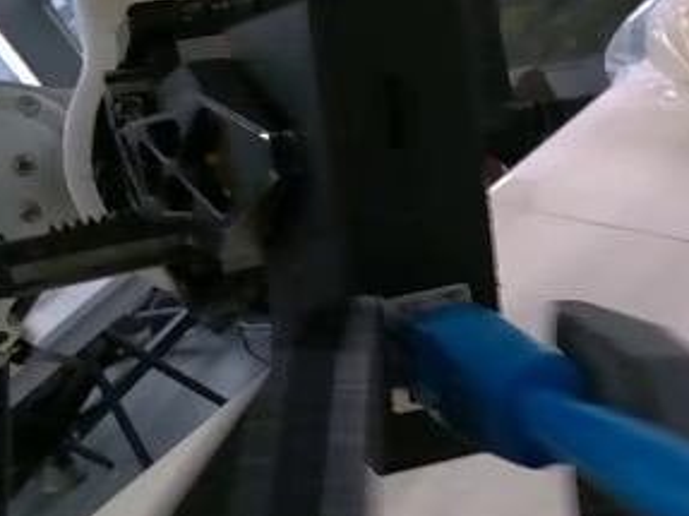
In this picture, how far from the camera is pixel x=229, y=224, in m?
Around 0.139 metres.
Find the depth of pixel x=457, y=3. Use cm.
Depth: 12.1 centimetres.
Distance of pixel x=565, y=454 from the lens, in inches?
Its depth is about 3.0 inches.
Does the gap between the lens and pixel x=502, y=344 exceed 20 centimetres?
No.
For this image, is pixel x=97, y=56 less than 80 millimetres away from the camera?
No.
